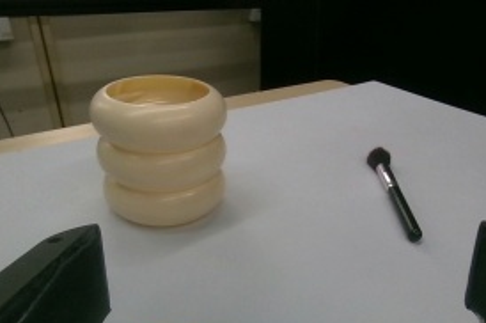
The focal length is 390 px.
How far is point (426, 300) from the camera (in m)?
0.261
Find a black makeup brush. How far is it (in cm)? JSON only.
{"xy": [380, 157], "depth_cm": 41.3}
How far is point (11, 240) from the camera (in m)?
0.291
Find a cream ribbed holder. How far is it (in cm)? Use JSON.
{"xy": [158, 114], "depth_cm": 26.2}
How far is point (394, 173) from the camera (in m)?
0.417
